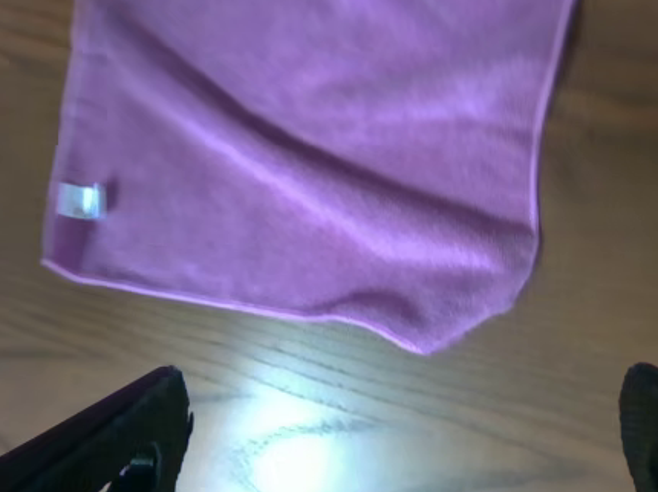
> Tell me how far into the scene the cloth @ 306,93 sits, measured from the camera. Report lengths in millimetres. A rough figure will do. Format: JSON
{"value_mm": 300}
> Sideways distance, fingertips to the white tag @ 80,199? Report lengths in millimetres. A rough figure will do. Format: JSON Use signs: + is right.
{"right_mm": -203}
> how far ahead of the gripper tips is the white tag @ 80,199 along its axis
Report lengths in millimetres. A rough figure will do. Format: JSON
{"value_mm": 219}
> How far should the hand move laterally to line up with the cloth @ 306,93? Report lengths in millimetres. A rough figure will do. Format: JSON Use signs: + is right.
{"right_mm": -56}
> Which way, up or down in the wrist camera picture, should the jaws move so they point straight at the cloth @ 306,93? Format: JSON
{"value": "up"}
